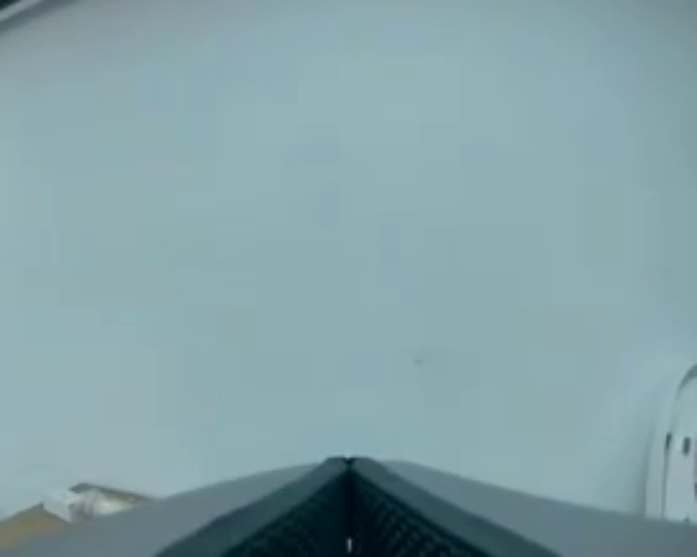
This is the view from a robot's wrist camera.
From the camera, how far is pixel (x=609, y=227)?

Approximately 86.1cm

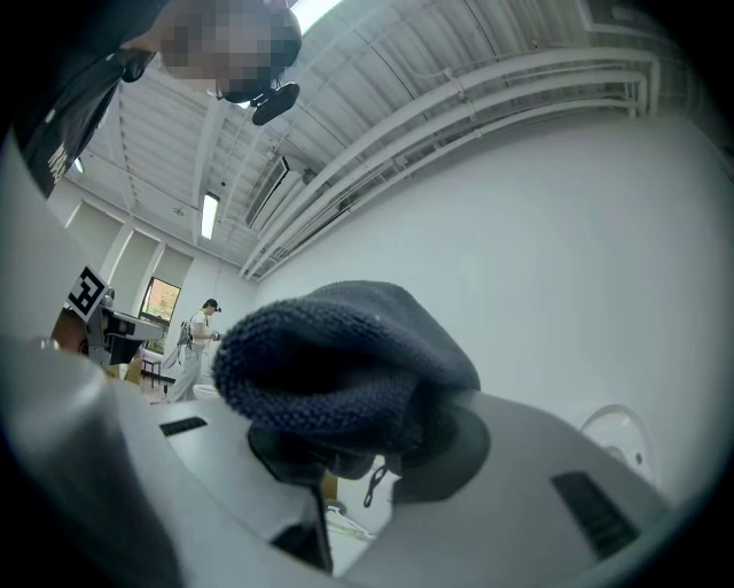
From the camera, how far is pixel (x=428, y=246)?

Approximately 95.4cm

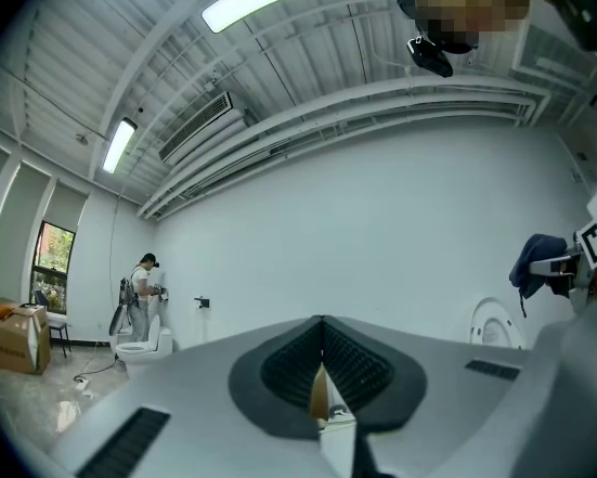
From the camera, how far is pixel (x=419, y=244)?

Approximately 91.4cm

